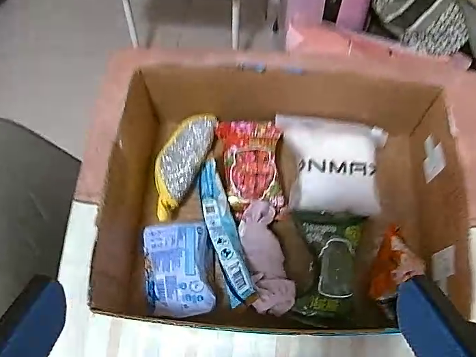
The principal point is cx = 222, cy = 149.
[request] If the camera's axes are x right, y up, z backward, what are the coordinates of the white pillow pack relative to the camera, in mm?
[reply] 112, -15, -423
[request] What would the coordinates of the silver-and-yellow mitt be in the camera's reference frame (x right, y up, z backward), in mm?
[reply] -49, 3, -459
